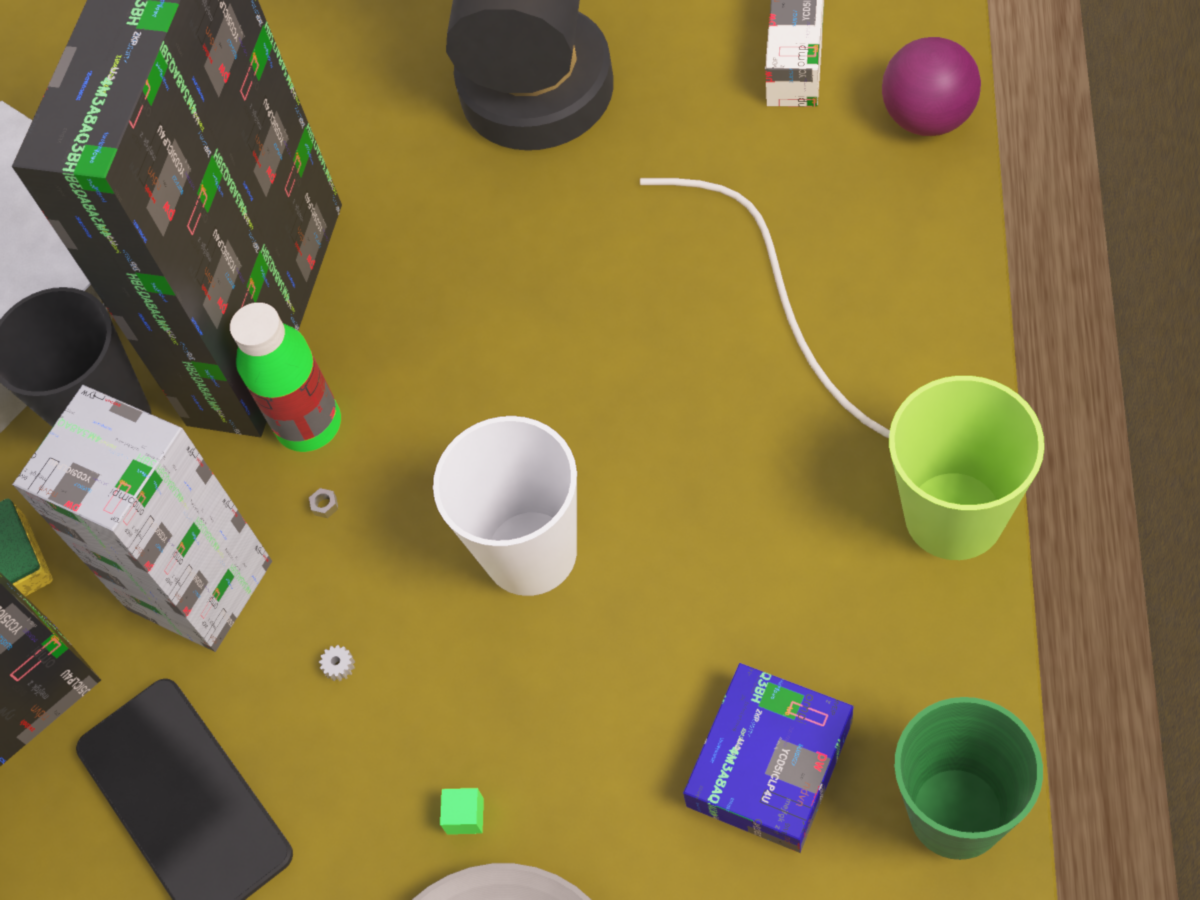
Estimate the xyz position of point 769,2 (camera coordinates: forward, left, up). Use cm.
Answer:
(128.7, -12.5, 33.1)

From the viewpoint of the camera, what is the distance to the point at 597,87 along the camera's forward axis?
1226mm

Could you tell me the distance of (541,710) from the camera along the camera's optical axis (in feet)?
3.447

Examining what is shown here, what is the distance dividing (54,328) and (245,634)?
0.775ft

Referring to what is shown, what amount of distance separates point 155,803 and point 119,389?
0.262m

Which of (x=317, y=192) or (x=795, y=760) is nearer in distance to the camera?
(x=795, y=760)

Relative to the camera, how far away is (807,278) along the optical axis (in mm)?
1172

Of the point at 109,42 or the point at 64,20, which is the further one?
the point at 64,20

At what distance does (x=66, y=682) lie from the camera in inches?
41.92

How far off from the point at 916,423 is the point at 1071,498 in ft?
3.300

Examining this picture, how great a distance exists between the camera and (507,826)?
1020 millimetres

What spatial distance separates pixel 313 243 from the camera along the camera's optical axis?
1.200 metres

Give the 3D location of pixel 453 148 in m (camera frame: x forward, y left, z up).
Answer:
(1.256, 0.106, 0.217)

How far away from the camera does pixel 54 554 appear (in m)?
1.138

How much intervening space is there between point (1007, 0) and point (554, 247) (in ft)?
4.359

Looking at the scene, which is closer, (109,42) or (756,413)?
(109,42)

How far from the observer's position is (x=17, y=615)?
0.986 meters
